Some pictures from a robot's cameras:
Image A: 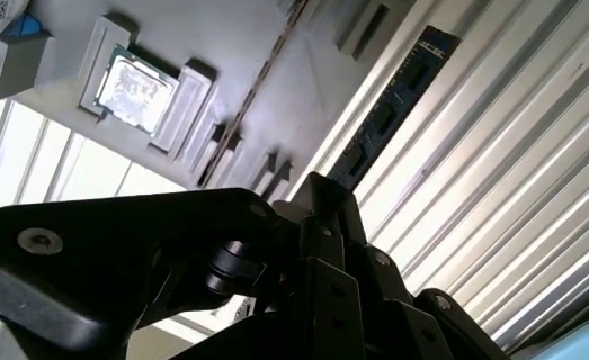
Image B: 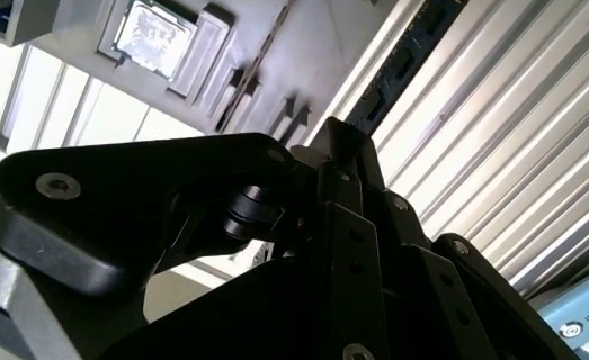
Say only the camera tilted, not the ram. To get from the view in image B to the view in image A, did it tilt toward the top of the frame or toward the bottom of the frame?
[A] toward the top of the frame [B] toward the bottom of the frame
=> [A]
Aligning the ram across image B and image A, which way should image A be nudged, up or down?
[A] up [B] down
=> [A]
